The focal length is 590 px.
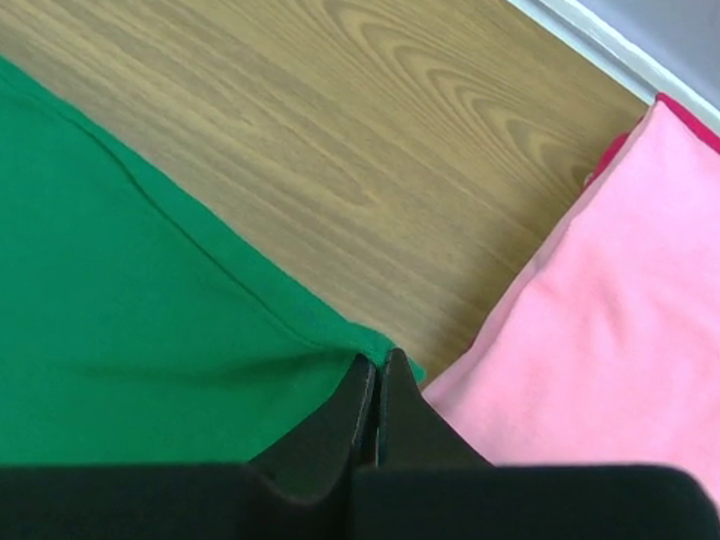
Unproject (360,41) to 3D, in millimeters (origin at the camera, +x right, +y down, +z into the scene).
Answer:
(0, -112, 293)

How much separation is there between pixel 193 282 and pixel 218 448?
71 mm

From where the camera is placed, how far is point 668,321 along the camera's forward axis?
213mm

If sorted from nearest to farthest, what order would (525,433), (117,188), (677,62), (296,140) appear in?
(525,433)
(117,188)
(296,140)
(677,62)

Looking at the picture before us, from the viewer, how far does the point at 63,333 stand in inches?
9.58

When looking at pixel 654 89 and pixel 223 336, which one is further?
pixel 654 89

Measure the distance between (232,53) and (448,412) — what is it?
0.191 m

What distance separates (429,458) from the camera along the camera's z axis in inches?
3.19

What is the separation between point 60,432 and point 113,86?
149 mm

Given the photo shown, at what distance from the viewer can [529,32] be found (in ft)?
1.013

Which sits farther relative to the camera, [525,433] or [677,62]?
[677,62]

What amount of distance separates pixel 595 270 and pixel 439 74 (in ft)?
0.441

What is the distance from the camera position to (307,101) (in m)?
0.283

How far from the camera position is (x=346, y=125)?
0.932 ft

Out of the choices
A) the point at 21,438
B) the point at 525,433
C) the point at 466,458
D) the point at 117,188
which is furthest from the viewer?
the point at 117,188

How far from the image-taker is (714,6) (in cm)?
27.7

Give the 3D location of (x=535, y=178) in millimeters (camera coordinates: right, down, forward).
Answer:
(89, -46, 294)

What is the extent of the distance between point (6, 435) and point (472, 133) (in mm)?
240

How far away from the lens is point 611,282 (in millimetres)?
217

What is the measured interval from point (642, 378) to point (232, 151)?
19.8 cm

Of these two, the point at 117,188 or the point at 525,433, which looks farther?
the point at 117,188

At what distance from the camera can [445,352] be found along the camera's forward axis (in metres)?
0.272

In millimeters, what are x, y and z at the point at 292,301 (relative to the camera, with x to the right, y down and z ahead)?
(-29, 14, 264)
